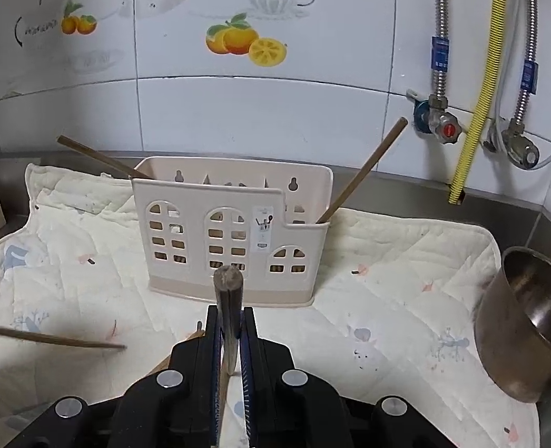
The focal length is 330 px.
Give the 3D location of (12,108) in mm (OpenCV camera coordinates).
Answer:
(-449, -212, 401)

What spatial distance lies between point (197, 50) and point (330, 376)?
15.77 inches

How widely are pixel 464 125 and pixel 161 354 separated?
46.5 cm

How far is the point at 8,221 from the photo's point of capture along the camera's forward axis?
1.506 ft

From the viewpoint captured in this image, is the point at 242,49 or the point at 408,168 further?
the point at 408,168

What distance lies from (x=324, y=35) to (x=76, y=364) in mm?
455

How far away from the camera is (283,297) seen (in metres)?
0.351

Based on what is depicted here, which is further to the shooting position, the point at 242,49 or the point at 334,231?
the point at 334,231

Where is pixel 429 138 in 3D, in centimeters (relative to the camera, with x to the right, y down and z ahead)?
(21.3, -11.5, 39.6)

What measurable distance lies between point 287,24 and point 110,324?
40.2 cm

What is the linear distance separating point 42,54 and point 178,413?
540 mm

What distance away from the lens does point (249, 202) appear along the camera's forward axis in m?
0.286

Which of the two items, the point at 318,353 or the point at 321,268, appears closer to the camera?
the point at 318,353

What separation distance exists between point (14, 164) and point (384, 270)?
62.3 centimetres

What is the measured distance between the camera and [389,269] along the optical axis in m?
0.420

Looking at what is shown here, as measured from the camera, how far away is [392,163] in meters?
0.420

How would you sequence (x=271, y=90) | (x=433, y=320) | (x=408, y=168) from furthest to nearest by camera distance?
(x=408, y=168) > (x=271, y=90) > (x=433, y=320)

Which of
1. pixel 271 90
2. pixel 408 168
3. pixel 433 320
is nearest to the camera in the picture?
pixel 433 320

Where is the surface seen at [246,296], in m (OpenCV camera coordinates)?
(-0.031, 0.078, 0.345)

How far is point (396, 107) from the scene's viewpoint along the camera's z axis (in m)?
0.381

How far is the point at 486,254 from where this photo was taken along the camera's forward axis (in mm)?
419

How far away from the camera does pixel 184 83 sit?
1.264ft

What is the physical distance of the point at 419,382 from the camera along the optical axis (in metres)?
0.274
